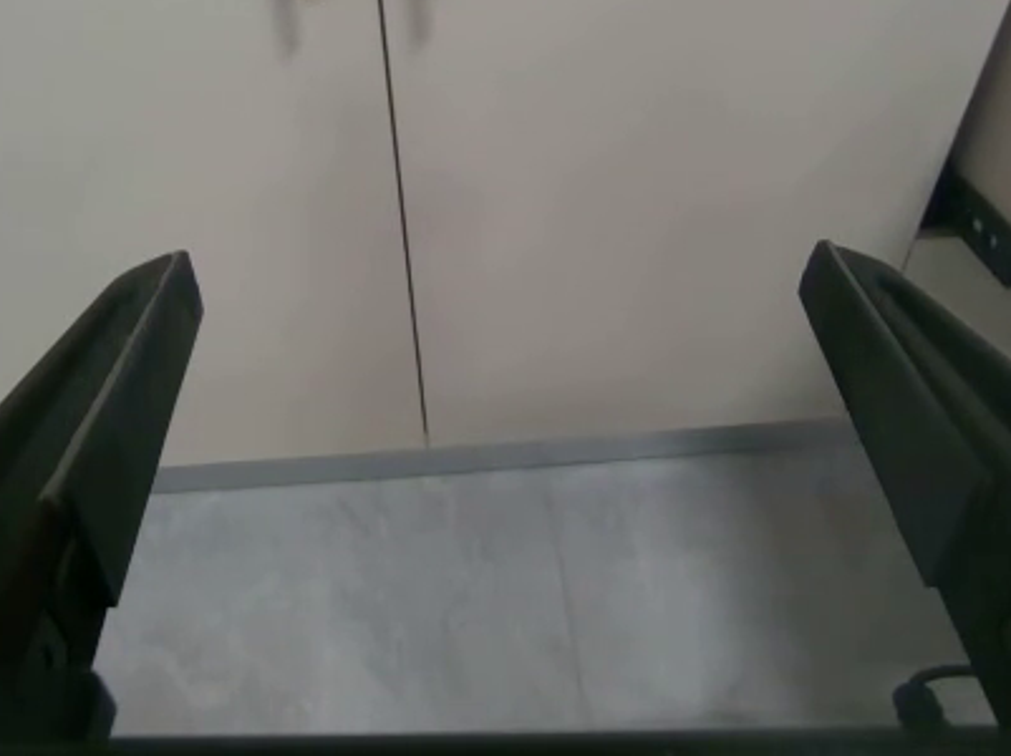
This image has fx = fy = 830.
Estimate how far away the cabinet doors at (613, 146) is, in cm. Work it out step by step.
Actual size ≈ 40.0 cm
Opposite edges: (399, 146), (946, 146)
Apparent size = 946 - 399 = 547 px
Distance = focal length · actual size / apparent size = 830 · 40.0 / 547 = 60.7 cm
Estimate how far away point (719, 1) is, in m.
0.52
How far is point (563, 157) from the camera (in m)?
0.58
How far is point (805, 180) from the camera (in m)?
0.62
